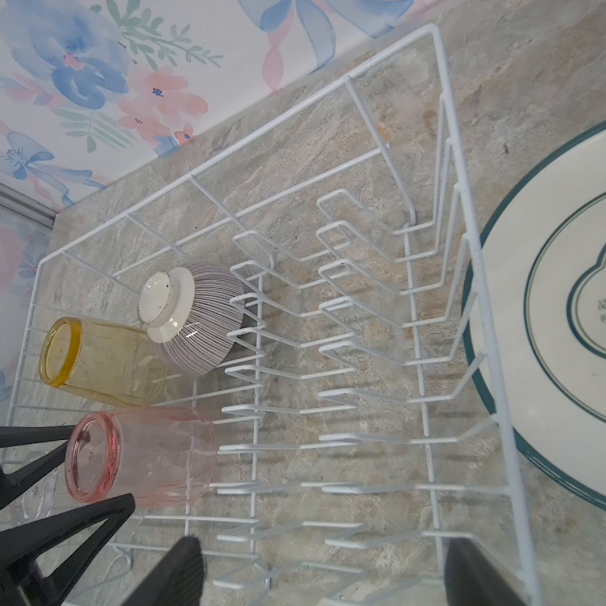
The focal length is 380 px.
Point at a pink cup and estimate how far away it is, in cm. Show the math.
Pixel: (154, 457)
Endpoints: (65, 456), (217, 456)
Size in the image = 217 - 65 = 152 px
Physical size: about 12.5 cm
Depth = focal length * physical size / size in the image = 380 * 12.5 / 152 = 31.2 cm
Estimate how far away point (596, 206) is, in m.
0.218
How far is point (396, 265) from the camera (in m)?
0.318
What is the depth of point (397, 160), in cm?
34.3
